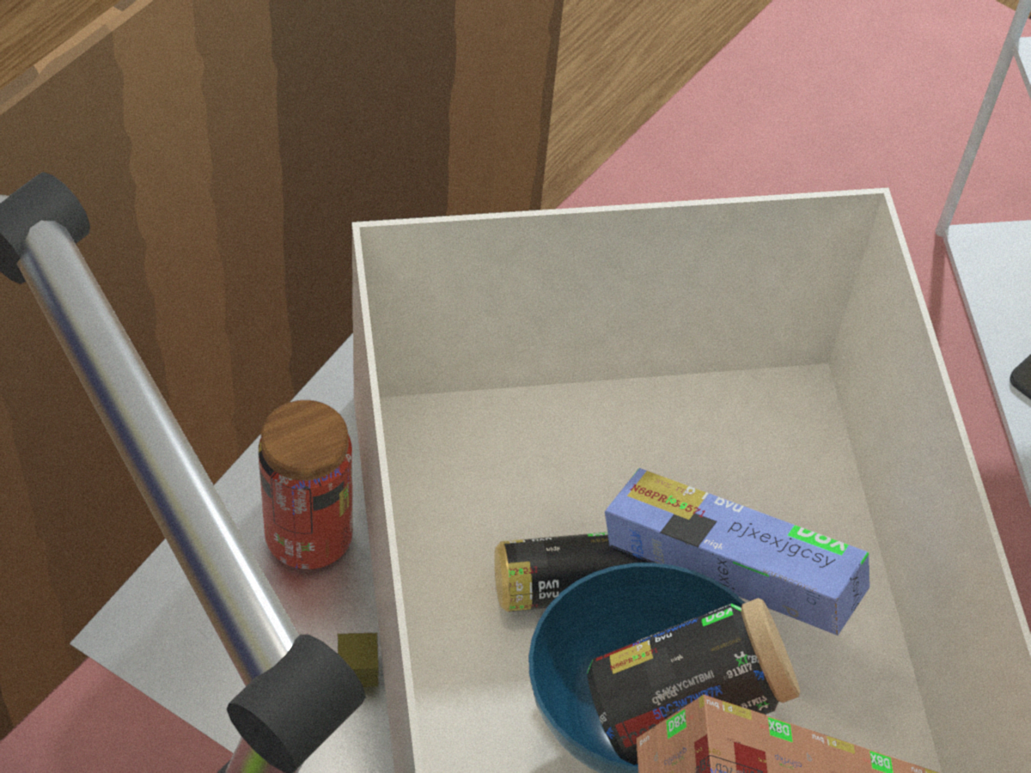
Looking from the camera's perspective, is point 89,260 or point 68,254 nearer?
point 68,254

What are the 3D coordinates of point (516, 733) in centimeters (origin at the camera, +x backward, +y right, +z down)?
(-144.1, 0.1, 25.2)

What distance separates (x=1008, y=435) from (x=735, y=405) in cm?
22.5

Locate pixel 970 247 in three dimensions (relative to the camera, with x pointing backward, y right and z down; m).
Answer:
(-1.728, 0.396, -0.121)

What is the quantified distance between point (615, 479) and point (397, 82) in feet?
2.319

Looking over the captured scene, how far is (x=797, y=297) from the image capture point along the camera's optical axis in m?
1.569

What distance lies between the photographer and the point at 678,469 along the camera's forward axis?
158.2 centimetres

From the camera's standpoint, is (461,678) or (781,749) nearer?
(781,749)

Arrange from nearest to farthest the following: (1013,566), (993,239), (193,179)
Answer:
(1013,566) < (993,239) < (193,179)

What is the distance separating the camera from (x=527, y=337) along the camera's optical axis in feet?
5.129

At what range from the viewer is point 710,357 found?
1.621 m

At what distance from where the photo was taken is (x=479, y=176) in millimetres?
2438

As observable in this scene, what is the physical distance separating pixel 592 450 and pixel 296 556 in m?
0.257

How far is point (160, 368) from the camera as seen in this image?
6.683 feet

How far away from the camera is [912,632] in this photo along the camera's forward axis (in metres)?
1.488

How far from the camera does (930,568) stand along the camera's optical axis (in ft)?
4.711

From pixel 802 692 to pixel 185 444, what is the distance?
20.95 inches
